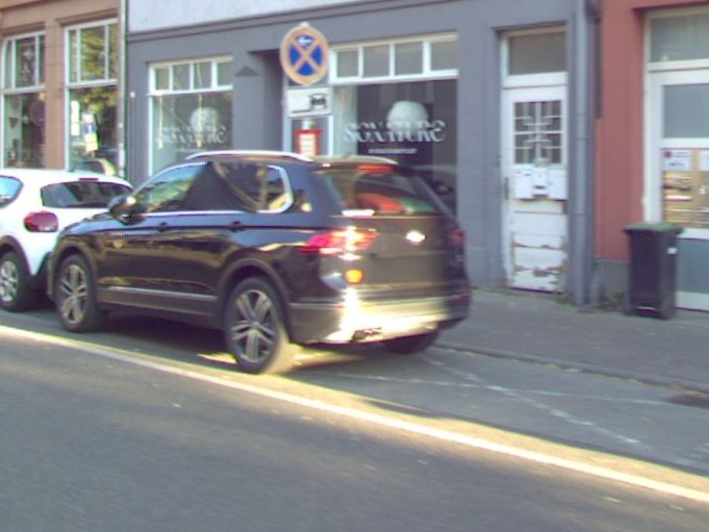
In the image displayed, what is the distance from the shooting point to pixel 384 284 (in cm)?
765

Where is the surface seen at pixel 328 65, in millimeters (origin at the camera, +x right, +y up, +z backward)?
(-272, 2065, -10898)

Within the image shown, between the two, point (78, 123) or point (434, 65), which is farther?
point (78, 123)

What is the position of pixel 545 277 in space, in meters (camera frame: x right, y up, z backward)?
(2.17, -0.12, -11.70)

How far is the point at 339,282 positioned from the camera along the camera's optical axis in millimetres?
7496

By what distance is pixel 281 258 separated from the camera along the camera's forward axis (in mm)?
7519

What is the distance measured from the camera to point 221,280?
8046 millimetres

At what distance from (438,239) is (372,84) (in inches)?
233

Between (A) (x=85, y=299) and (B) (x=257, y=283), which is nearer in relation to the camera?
(B) (x=257, y=283)

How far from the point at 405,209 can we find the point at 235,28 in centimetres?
810

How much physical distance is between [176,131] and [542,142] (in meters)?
8.18

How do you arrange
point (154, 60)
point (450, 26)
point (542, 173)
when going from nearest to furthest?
point (542, 173), point (450, 26), point (154, 60)

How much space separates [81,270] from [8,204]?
2248mm

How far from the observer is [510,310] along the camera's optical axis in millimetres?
10864

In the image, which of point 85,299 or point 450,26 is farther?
point 450,26

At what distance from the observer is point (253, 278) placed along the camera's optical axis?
820 cm

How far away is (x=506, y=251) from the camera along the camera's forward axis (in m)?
11.6

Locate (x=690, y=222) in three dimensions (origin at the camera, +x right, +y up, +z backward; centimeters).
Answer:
(349, 43, -1055)

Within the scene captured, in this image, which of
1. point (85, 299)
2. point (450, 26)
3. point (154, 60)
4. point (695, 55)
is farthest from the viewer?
point (154, 60)

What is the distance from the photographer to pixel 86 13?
718 inches

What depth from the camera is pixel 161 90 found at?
682 inches

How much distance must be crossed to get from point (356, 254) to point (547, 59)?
5950 mm

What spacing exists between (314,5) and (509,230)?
14.1 ft
